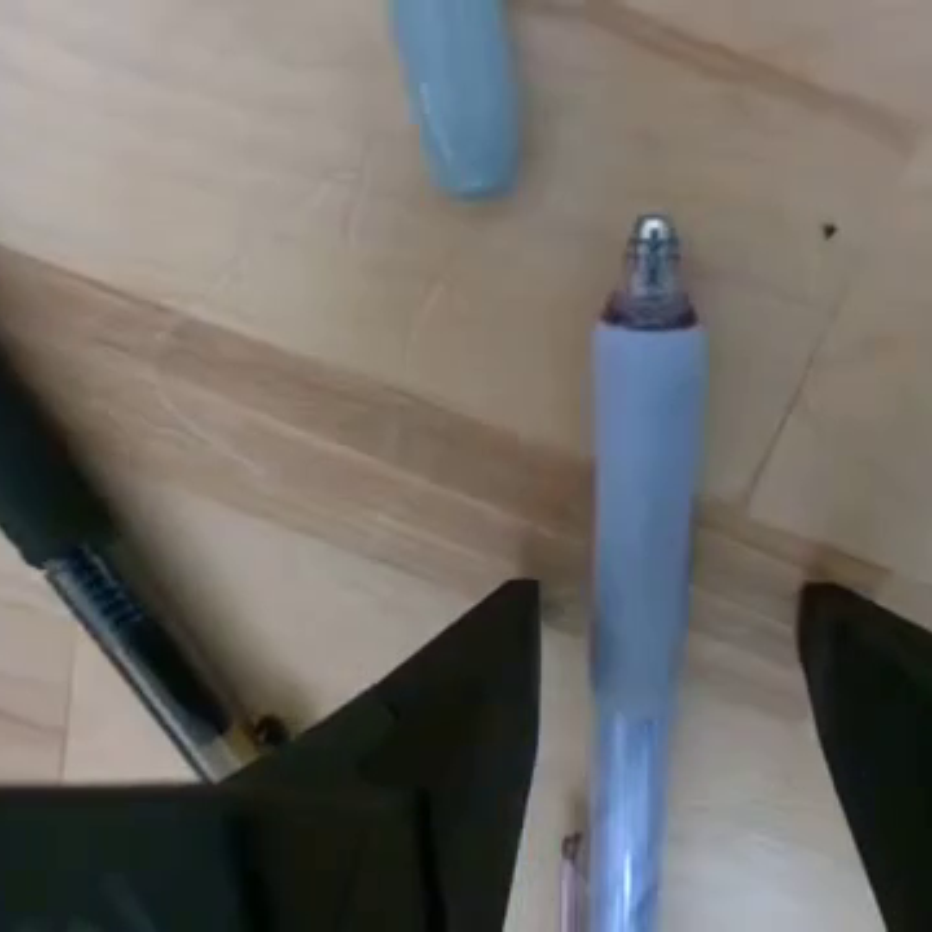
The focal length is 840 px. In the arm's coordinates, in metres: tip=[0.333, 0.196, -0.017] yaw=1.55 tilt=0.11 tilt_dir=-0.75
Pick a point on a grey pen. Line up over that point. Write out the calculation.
Grey pen: pixel (645, 493)
Where the gripper would land: (669, 611)
Gap right in the image ≈ -0.005 m
Gap up in the image ≈ 0.025 m
Image right, in the arm's axes = (cos(yaw), sin(yaw)) = (cos(1.55), sin(1.55)) = (0.021, 1.000)
Image up, in the arm's axes = (-sin(yaw), cos(yaw)) = (-1.000, 0.021)
Move = gap right × image right + gap up × image up = -0.005 × (0.021, 1.000) + 0.025 × (-1.000, 0.021) = (-0.025, -0.004) m
New position = tip + move = (0.333, 0.196) + (-0.025, -0.004) = (0.308, 0.192) m
Length of the move = √((-0.025)² + (-0.004)²) = 0.025 m
Lined up before moving (within 0.02 m)? 0.025 ≥ 0.02, so no
